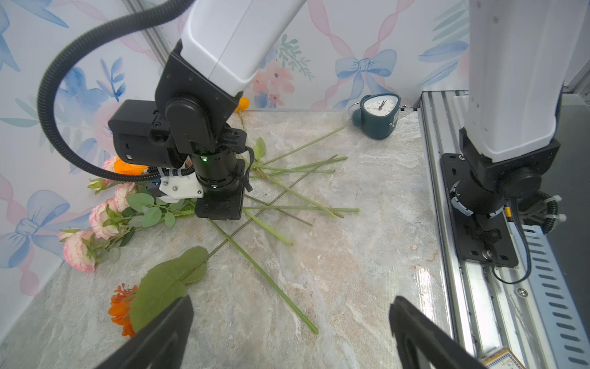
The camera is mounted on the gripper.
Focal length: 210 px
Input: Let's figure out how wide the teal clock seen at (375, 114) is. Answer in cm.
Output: Around 9.2 cm, I'd say.
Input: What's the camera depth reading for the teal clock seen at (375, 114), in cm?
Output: I'd say 43.4 cm.
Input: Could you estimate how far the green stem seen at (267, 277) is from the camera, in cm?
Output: I'd say 32.8 cm.
